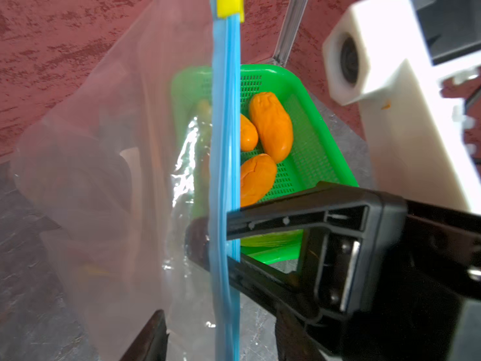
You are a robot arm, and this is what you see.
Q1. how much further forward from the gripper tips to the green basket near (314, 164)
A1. 32.8 centimeters

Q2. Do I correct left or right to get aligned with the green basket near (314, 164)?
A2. right

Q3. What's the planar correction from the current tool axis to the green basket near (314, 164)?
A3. 17.3 centimeters right / 5.0 centimeters down

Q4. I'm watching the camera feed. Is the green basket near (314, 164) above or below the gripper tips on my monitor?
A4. above

